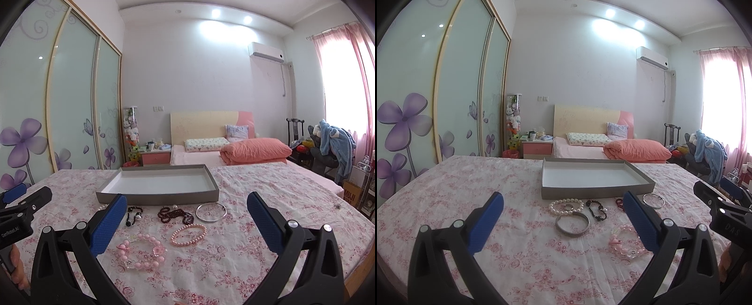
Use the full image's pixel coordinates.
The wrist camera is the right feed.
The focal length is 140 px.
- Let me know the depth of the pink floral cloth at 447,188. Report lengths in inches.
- 11.7 inches from the camera.
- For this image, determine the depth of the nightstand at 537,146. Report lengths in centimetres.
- It's 211.9 centimetres away.
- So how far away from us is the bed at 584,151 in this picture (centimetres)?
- That's 175.7 centimetres.
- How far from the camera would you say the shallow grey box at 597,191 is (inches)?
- Approximately 13.2 inches.
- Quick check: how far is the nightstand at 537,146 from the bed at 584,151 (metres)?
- Approximately 0.736 metres.
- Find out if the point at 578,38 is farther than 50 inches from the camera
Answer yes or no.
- yes
